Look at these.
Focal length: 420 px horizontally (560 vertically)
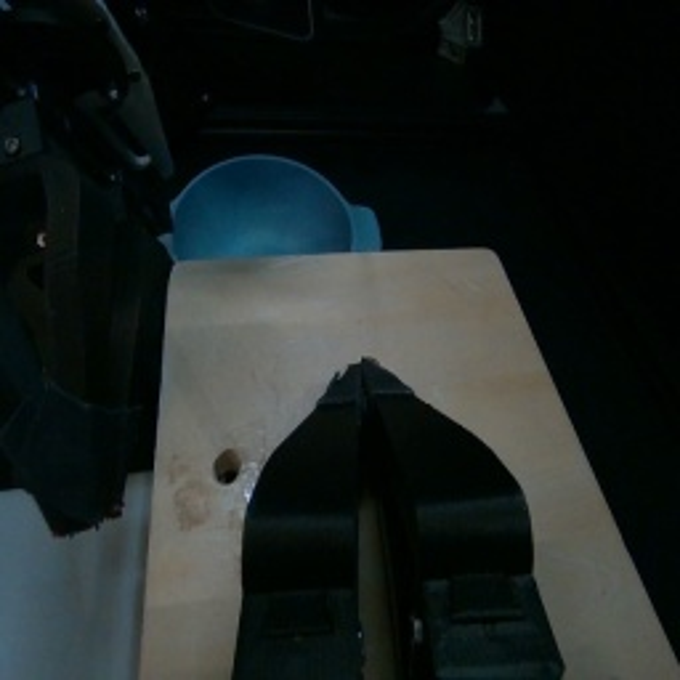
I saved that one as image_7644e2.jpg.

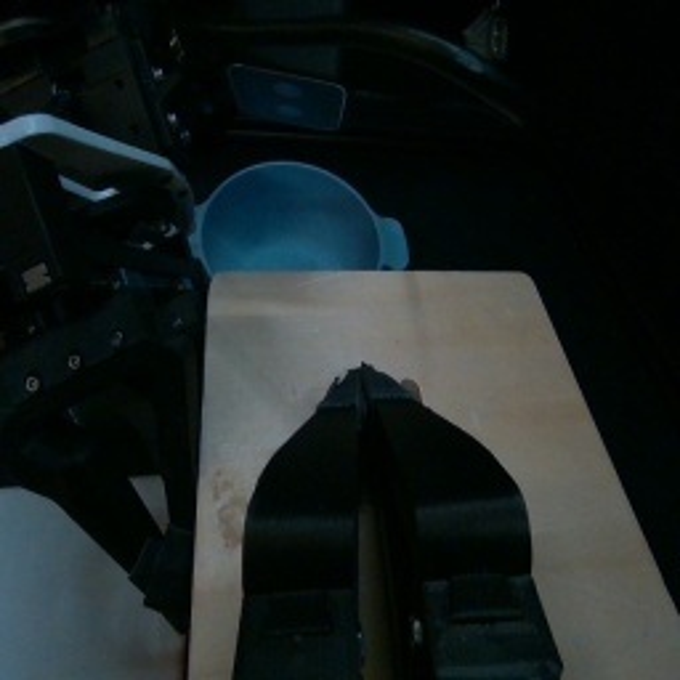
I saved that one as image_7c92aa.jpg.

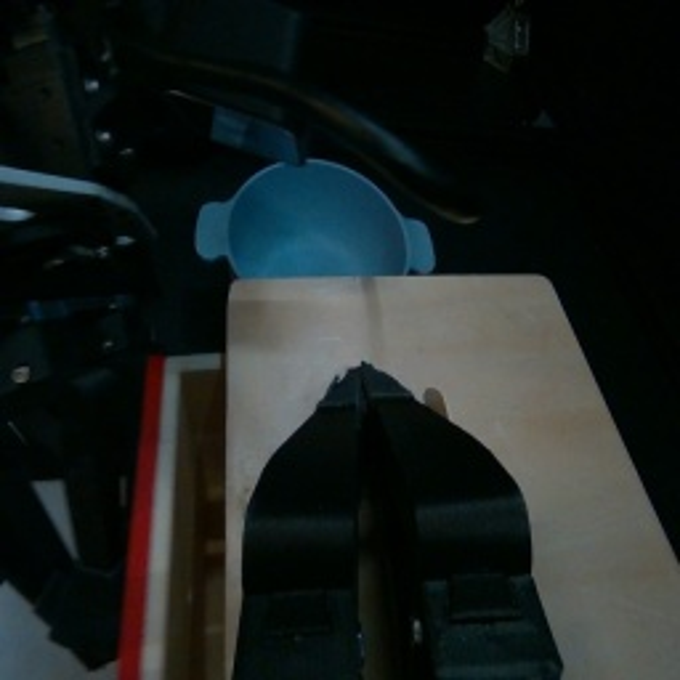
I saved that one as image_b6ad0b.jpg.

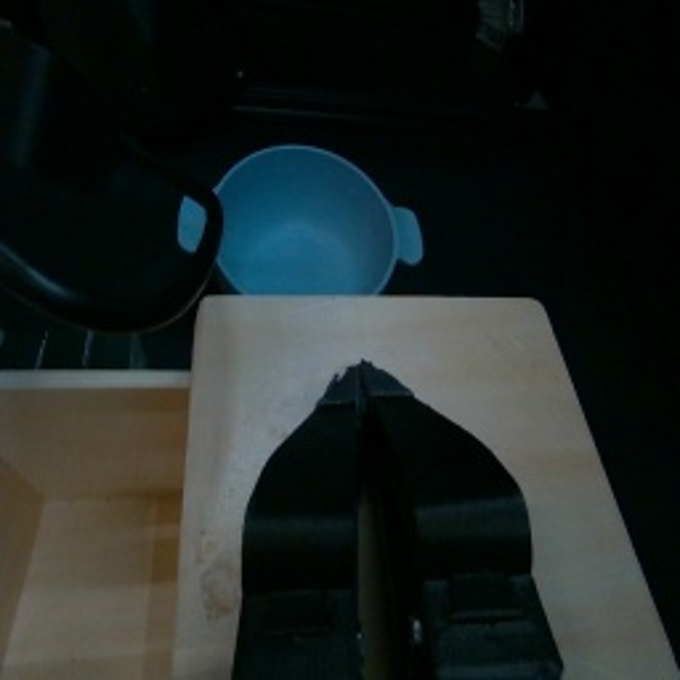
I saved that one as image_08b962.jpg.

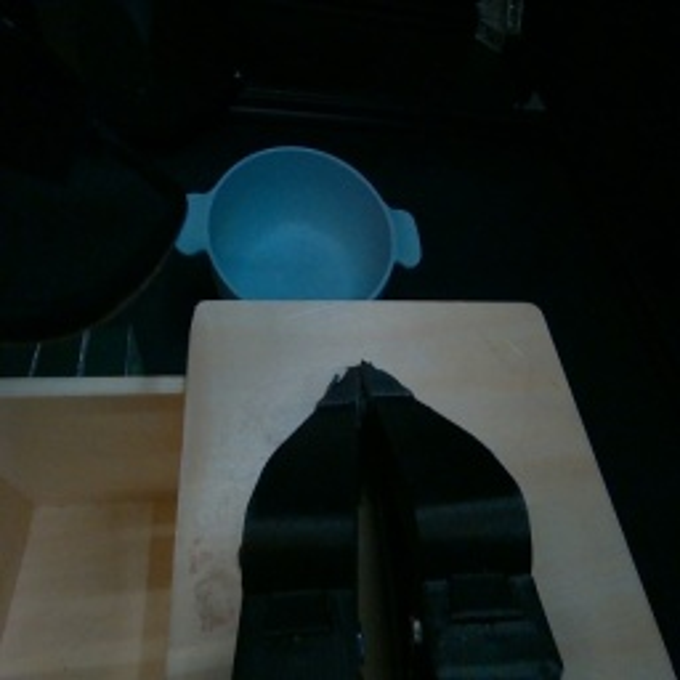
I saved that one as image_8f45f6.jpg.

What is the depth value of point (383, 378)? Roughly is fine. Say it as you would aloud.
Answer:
one hundred twenty-seven millimetres
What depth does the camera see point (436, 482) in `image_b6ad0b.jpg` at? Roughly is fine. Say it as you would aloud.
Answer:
eighty millimetres
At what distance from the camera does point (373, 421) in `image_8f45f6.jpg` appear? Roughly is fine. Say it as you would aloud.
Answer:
one hundred sixteen millimetres
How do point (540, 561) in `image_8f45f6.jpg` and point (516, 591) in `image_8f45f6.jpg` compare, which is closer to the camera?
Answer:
point (516, 591) in `image_8f45f6.jpg`
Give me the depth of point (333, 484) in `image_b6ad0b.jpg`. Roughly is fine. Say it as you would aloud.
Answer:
eighty-one millimetres
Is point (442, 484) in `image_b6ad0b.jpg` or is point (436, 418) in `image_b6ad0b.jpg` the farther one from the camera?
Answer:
point (436, 418) in `image_b6ad0b.jpg`
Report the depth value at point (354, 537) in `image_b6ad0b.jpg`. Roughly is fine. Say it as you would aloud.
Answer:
seventy-three millimetres
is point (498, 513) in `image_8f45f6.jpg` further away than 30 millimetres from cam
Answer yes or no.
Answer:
yes
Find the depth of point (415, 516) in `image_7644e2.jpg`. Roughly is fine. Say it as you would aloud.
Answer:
seventy-five millimetres
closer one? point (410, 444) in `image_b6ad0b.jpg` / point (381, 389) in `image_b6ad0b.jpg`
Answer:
point (410, 444) in `image_b6ad0b.jpg`
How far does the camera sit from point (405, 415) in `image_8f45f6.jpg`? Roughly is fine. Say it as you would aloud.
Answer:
one hundred five millimetres
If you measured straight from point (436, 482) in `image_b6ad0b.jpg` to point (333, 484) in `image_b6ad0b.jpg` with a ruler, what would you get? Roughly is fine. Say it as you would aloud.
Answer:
twenty millimetres
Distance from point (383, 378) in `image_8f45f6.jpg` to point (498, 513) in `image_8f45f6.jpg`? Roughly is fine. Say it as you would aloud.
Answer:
fifty-eight millimetres
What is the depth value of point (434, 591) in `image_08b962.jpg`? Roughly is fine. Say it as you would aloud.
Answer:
seventy-two millimetres
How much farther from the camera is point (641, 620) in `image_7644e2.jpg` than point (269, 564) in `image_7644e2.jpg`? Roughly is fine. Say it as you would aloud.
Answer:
forty-two millimetres
